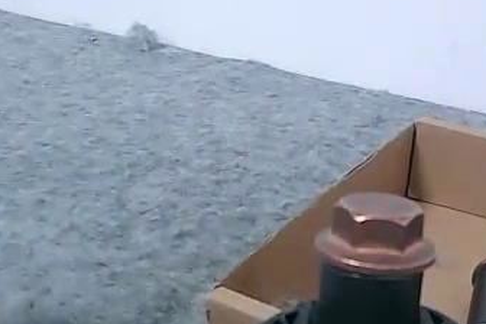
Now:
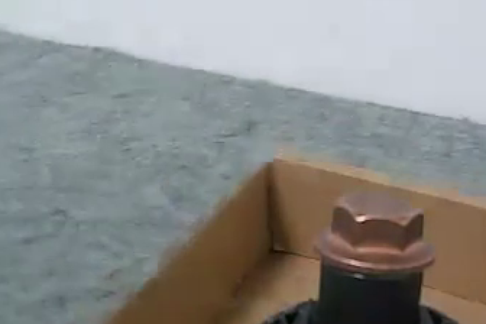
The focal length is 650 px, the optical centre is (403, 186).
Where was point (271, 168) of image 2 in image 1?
[415, 127]
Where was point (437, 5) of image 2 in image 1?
out of view
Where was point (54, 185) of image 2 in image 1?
[233, 149]
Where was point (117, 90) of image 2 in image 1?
[270, 91]
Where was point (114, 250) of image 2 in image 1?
[284, 192]
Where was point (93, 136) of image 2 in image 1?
[257, 120]
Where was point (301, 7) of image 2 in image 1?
[423, 30]
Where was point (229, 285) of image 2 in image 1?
hidden
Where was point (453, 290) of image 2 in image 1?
out of view
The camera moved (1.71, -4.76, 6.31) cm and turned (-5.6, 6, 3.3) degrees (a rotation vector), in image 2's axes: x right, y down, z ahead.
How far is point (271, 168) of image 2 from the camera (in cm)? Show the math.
Same point in image 1: (415, 127)
Lens distortion: small
Corrected for the turn = (415, 127) rotated by (5.6, -6, -3.3) degrees = (341, 63)
Parallax in y = 63 - 168 = -105 px
Pixels from centre = 63 - 186 = -123 px
Depth = (focal length * move down - pixels from centre * move ahead) / parallax = (650 * (-4.76) - (-123) * 6.31) / (-105) = (-3094 - (-776.13)) / (-105) = -2317.87 / (-105) = 22.1 cm
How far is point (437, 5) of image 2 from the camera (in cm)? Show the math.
Same point in image 1: out of view, so can't triangulate
Estimated depth ~ 34.4 cm
